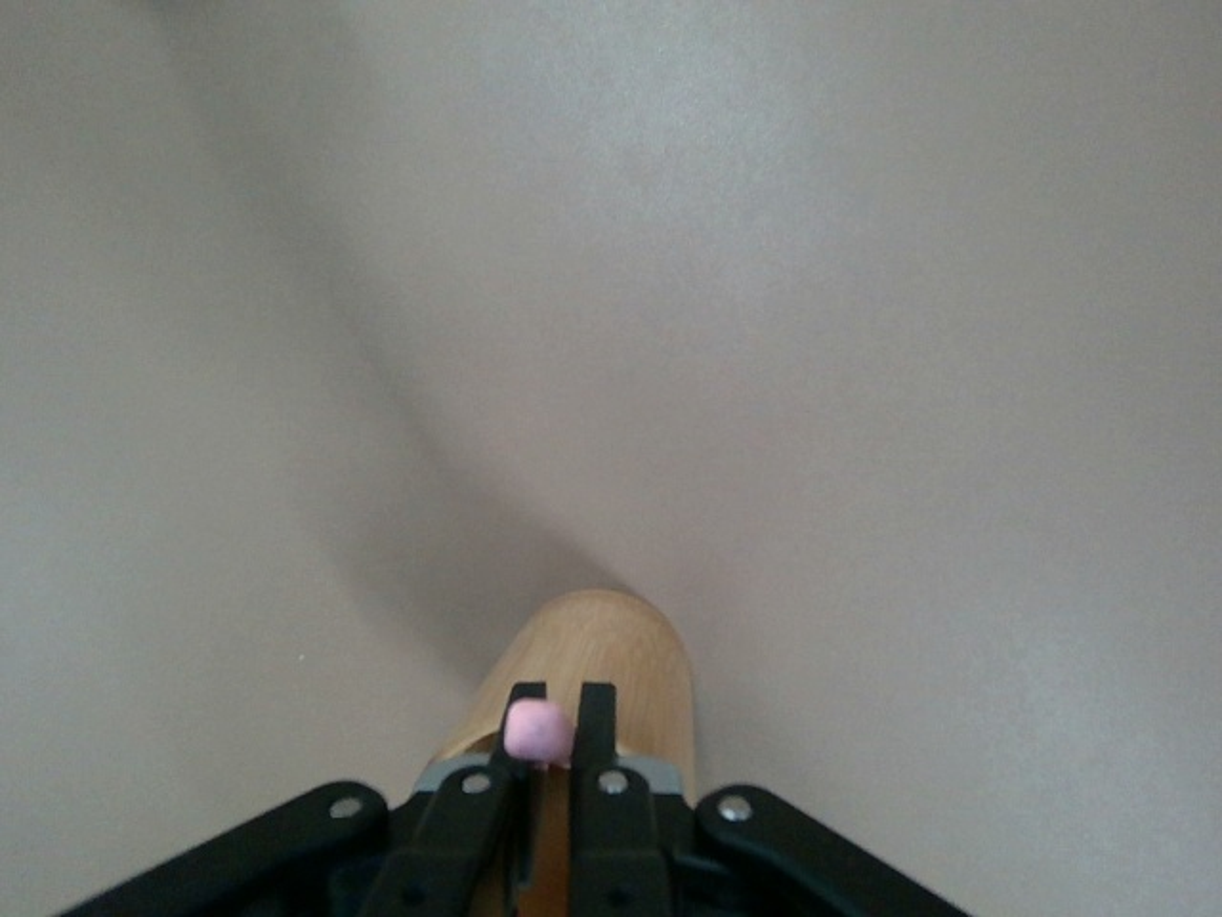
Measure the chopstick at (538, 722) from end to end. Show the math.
True span ≈ 1.3 cm
Edge pixels: (538, 698), (538, 767)
Span in pixels = 767 - 698 = 69 px
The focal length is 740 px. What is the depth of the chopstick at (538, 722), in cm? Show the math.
Depth = focal length × true span / span in pixels = 740 × 1.3 / 69 = 13.9 cm
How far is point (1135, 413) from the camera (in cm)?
29.0
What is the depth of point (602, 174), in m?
0.297
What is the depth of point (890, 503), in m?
0.301
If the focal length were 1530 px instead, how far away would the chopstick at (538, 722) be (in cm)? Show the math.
Depth = focal length × true span / span in pixels = 1530 × 1.3 / 69 = 28.8 cm
